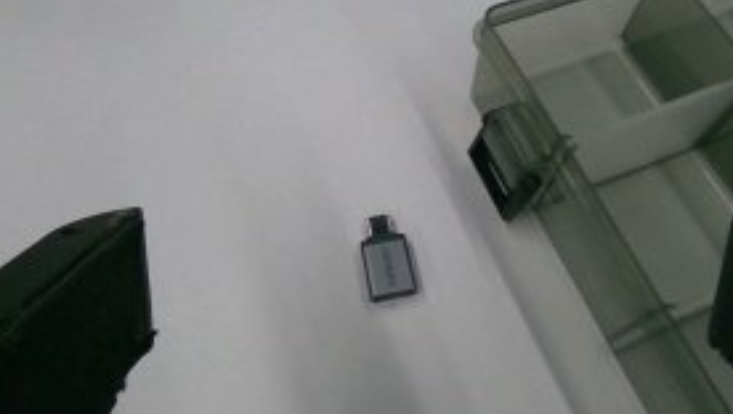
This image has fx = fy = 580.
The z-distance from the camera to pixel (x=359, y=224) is 188 mm.
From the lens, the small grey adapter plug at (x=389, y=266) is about 175 mm away.
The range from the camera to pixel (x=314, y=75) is 212 mm.
